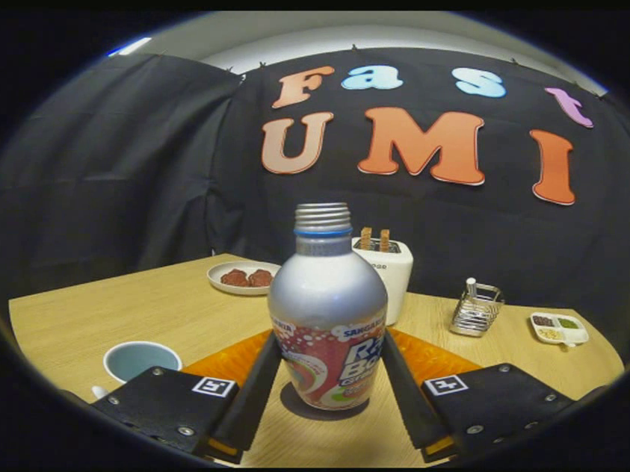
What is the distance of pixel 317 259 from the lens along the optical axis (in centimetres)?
11.4

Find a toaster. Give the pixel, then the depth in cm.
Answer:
(389, 269), 39.4 cm

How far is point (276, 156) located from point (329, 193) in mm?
275

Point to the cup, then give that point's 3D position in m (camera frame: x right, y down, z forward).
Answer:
(142,359), at (-0.189, 0.147, 0.179)

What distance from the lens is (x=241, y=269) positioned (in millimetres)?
693

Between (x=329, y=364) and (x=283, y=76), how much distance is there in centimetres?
110.7

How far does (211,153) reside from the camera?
88.4 centimetres

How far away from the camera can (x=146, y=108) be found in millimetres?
626

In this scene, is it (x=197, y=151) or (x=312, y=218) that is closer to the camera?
(x=312, y=218)

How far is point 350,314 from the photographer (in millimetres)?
101

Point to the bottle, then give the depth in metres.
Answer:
(328, 311), 0.101 metres

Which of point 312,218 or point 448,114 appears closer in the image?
point 312,218

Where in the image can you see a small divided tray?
[557,329]

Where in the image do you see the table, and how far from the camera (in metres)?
(153, 311), 0.380 metres

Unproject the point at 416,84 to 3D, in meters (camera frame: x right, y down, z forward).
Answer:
(0.317, -0.571, 0.590)

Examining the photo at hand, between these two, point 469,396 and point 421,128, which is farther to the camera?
point 421,128

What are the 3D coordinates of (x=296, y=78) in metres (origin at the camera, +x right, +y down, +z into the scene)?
(-0.082, -0.730, 0.783)

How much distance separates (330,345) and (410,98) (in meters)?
0.808

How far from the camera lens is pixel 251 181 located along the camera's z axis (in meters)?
0.913

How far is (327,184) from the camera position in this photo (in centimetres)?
78.1

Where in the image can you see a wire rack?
[477,311]

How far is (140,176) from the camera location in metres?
0.688

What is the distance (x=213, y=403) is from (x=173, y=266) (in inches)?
28.83
